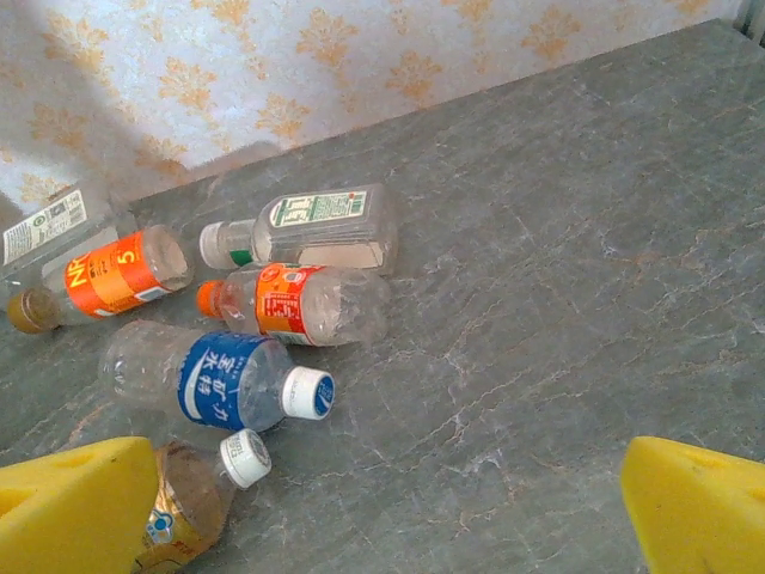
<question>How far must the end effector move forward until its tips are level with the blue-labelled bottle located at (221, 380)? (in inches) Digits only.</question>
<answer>6.2</answer>
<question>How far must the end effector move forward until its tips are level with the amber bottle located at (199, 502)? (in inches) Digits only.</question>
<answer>4.2</answer>
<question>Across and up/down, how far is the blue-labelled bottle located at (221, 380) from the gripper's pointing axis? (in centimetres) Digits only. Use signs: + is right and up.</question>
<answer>-10.0, -10.3</answer>
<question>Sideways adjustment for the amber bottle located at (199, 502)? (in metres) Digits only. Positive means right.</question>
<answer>-0.104</answer>
